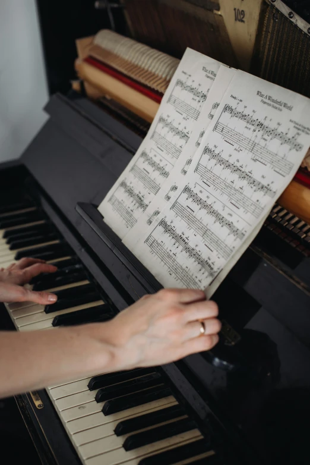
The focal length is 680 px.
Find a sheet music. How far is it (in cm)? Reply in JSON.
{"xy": [160, 143], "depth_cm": 94.1}
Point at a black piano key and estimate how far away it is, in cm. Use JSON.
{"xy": [158, 433], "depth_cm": 80.5}
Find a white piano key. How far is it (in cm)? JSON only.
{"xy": [120, 454], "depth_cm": 79.2}
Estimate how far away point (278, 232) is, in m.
0.856
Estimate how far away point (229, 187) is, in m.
0.814
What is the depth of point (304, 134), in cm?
75.4
